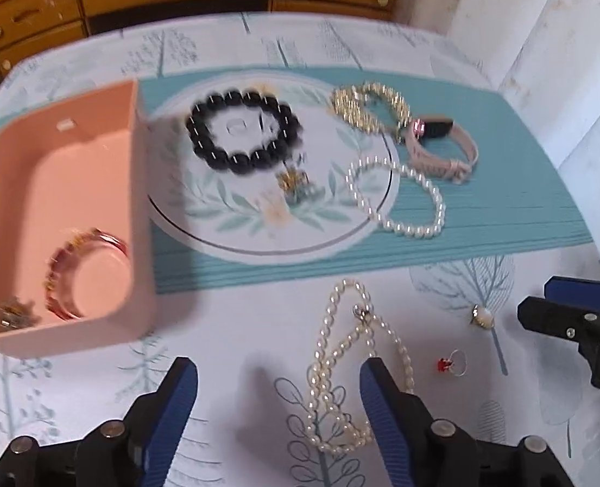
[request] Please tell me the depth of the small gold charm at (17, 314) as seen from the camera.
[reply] I'd say 6.4 inches.
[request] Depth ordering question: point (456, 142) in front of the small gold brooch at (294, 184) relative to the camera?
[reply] No.
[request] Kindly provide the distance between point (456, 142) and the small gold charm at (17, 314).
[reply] About 16.3 inches.
